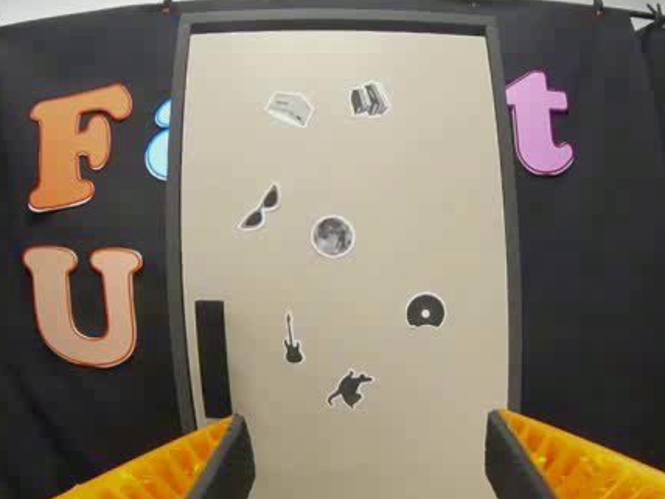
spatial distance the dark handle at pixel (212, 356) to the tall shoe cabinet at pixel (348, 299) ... 15.4 cm
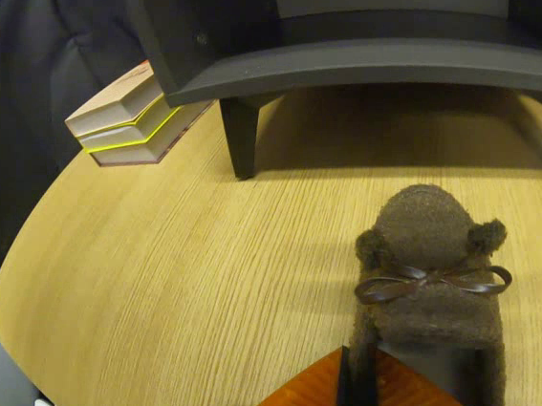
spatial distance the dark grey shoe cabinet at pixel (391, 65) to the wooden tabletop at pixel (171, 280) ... 23.9 cm
